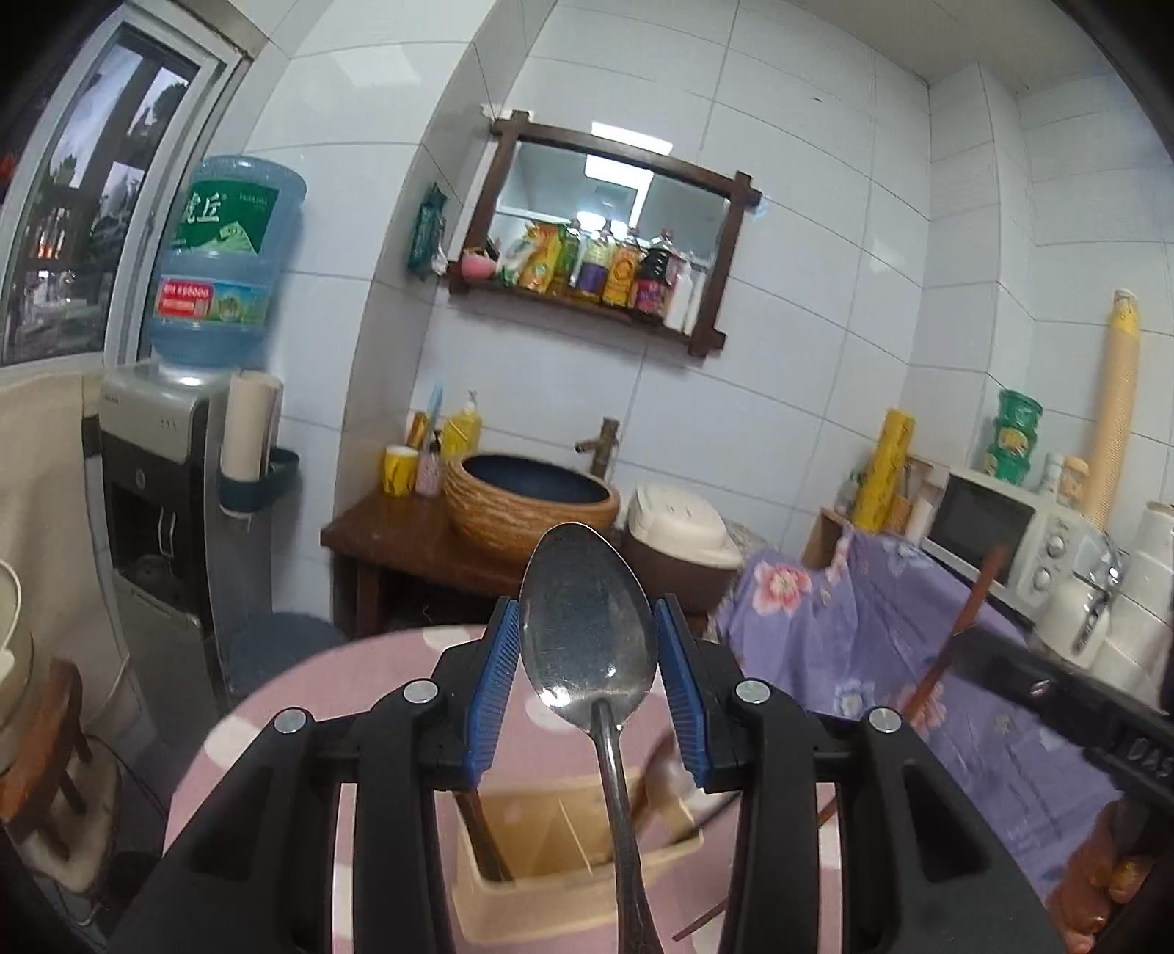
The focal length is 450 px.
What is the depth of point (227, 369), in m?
0.596
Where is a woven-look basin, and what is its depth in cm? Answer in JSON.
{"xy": [503, 498], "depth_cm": 80.9}
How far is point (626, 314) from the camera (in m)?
1.048
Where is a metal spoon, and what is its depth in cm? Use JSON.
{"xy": [588, 634], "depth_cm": 11.1}
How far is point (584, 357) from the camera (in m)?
1.159
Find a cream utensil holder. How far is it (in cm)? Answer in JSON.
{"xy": [552, 833], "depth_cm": 24.2}
